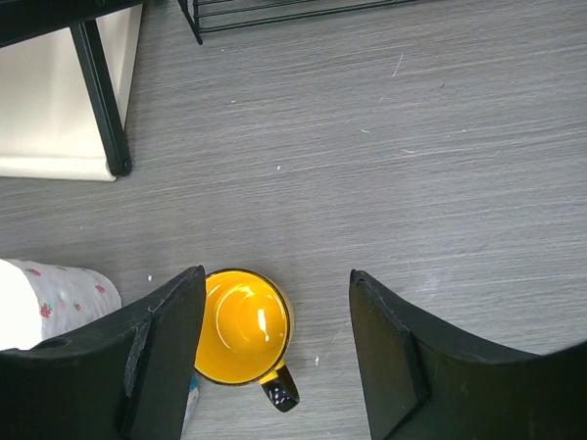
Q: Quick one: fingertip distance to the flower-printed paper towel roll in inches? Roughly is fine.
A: 9
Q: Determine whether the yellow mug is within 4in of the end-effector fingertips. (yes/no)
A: no
